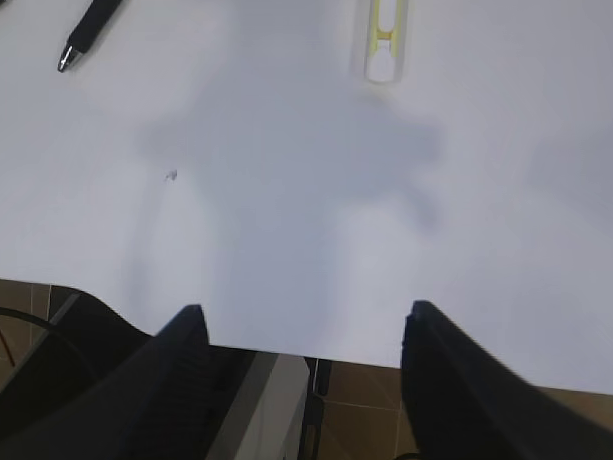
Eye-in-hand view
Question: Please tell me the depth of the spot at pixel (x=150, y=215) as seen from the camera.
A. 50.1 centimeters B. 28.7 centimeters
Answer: B

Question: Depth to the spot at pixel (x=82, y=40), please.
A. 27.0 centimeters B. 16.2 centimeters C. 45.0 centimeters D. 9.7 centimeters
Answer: A

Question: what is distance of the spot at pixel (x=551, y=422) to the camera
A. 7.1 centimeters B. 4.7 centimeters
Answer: A

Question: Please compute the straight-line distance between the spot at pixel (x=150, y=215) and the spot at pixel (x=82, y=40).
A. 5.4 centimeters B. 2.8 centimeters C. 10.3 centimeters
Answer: C

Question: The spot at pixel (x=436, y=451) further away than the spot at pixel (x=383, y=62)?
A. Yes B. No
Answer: B

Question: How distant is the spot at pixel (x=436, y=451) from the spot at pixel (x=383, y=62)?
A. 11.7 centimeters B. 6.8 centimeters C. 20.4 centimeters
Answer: C

